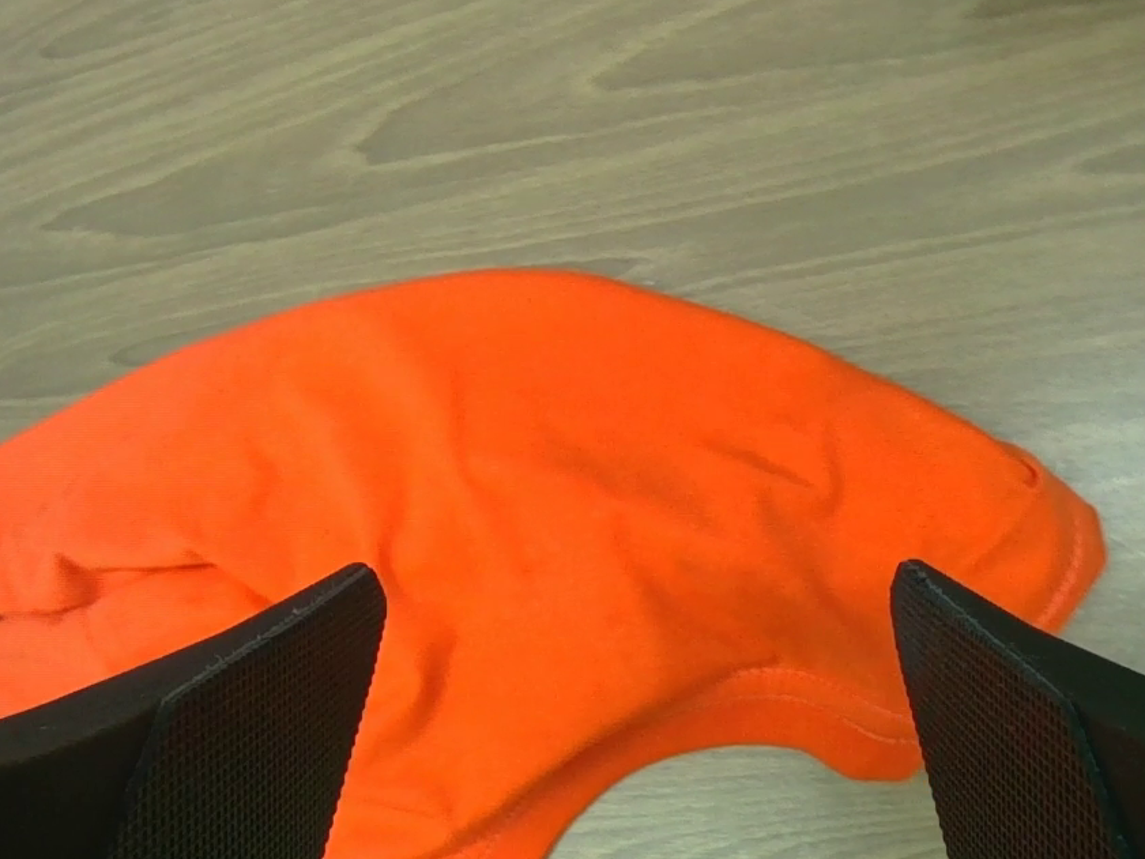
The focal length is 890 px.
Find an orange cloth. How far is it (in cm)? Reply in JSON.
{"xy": [635, 489], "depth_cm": 27.8}
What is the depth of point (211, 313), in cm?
38.9
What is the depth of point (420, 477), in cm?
30.4
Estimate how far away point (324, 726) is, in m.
0.12
